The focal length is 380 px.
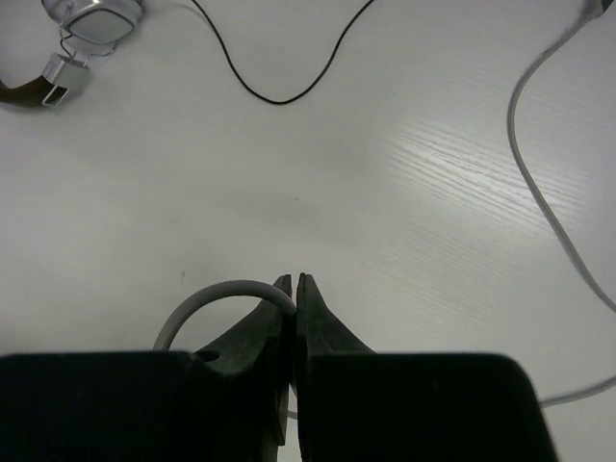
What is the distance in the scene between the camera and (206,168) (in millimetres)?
362

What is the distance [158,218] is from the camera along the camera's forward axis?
37.1cm

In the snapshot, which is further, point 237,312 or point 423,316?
point 237,312

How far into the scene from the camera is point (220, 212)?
0.362 metres

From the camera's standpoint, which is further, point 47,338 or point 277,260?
point 47,338

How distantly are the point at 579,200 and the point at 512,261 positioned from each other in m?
0.074

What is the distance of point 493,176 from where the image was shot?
1.070 feet

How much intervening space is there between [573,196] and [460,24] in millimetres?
176

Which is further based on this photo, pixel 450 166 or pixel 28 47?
pixel 28 47

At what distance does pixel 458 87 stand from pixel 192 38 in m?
0.249

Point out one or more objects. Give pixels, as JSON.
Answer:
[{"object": "black cord", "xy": [279, 103]}]

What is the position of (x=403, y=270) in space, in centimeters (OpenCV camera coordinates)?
(8.4, 3.3, 34.0)

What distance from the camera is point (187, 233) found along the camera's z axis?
367 mm

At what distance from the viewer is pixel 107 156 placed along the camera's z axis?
37.6cm

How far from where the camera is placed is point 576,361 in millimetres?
322

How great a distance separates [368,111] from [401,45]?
0.064m

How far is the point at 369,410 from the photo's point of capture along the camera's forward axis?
30 millimetres

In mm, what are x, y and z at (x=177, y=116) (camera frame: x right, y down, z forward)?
(-127, -112, 364)
